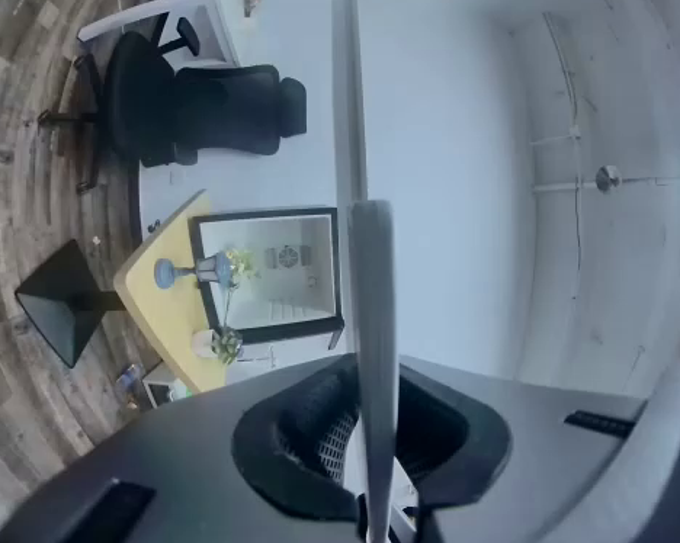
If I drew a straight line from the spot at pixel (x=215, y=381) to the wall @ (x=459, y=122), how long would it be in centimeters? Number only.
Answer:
187.8
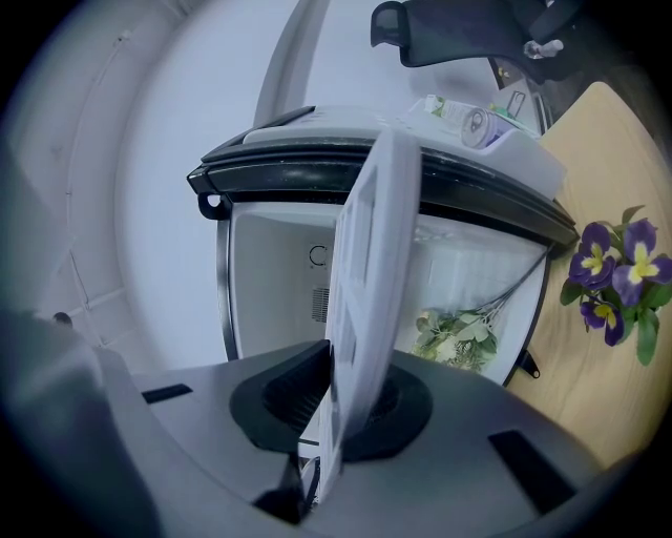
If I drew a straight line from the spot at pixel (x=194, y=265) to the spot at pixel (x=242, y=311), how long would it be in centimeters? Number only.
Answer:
62.5
